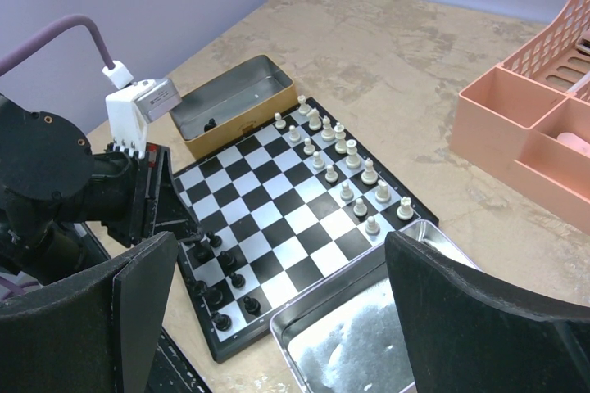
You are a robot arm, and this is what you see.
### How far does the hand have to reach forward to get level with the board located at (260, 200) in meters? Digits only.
0.209

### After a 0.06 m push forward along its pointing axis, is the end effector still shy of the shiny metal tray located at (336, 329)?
no

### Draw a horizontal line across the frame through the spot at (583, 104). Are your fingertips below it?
yes

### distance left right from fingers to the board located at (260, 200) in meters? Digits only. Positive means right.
-0.028

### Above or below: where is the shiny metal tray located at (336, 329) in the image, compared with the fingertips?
below

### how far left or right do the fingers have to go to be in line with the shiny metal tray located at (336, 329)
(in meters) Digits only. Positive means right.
0.055

